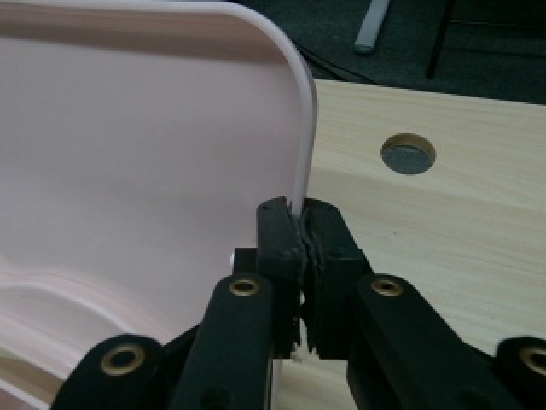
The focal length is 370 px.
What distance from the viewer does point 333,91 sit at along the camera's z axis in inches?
15.96

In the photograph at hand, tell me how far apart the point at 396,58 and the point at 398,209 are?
1.159 m

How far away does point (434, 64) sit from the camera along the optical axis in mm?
1221

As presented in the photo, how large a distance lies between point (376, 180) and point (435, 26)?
1.297 metres

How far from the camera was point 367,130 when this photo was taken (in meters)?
0.372

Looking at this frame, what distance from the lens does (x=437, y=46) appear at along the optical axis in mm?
1171

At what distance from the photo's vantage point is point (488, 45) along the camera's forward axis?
1.279 meters

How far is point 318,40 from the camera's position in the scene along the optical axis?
141.5 centimetres

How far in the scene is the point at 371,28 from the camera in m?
1.369

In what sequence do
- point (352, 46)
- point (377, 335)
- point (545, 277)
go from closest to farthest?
1. point (377, 335)
2. point (545, 277)
3. point (352, 46)

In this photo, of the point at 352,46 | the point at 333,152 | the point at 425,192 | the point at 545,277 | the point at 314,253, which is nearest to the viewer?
the point at 314,253

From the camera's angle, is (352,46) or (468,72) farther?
(352,46)

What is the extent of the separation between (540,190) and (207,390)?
0.357 metres

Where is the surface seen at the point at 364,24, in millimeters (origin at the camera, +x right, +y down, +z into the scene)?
(337, -667, 1377)

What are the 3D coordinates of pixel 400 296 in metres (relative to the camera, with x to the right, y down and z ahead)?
(0.023, 0.017, 0.069)

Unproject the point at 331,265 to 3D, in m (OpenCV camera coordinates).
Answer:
(0.012, 0.012, 0.076)

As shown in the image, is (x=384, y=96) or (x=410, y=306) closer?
(x=410, y=306)

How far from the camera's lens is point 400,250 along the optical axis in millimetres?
307

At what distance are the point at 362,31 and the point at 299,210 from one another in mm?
1443

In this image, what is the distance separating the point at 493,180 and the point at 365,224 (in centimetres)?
11.9

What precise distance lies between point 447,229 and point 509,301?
68 millimetres

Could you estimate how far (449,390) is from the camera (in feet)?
0.158

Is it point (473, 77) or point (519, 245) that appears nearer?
point (519, 245)
